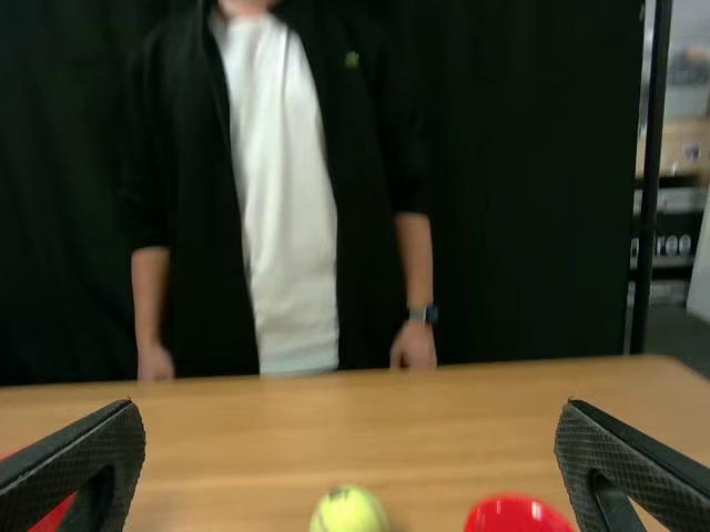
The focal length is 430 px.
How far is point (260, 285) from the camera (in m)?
0.64
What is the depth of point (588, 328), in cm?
104.5
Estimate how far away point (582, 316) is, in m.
1.03
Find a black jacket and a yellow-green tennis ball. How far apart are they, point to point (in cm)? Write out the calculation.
Black jacket: pixel (181, 204), depth ≈ 62.0 cm
Yellow-green tennis ball: pixel (348, 509), depth ≈ 32.5 cm
Difference in the image plane ≈ 36.6 cm
Depth difference = 62.0 − 32.5 = 29.5 cm
Distance = √(difference in the image plane² + depth difference²) = √(36.6² + 29.5²) = 47.0 cm
